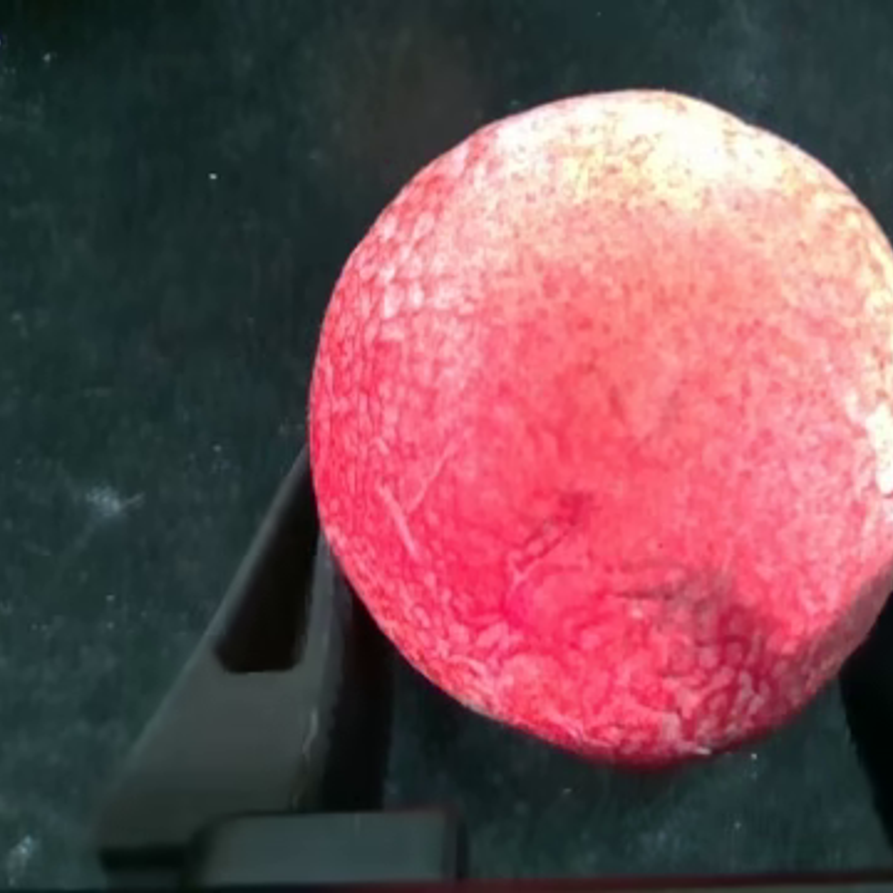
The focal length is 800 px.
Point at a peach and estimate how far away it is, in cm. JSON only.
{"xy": [623, 425], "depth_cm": 6.3}
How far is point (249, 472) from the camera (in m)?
0.110
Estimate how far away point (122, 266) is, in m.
0.108
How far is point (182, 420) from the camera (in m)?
0.109
